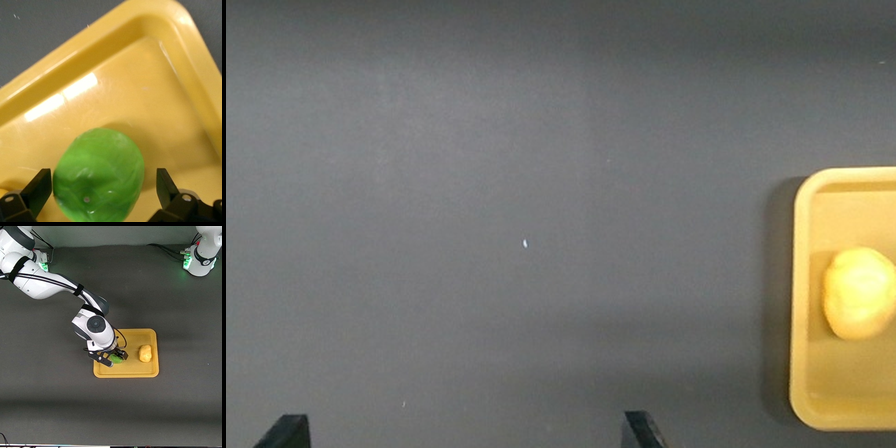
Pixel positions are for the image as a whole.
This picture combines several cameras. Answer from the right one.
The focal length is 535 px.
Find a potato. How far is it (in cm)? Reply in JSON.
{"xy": [860, 293], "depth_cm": 50.6}
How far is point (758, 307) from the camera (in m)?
0.551
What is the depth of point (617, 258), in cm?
55.2
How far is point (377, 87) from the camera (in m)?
0.547
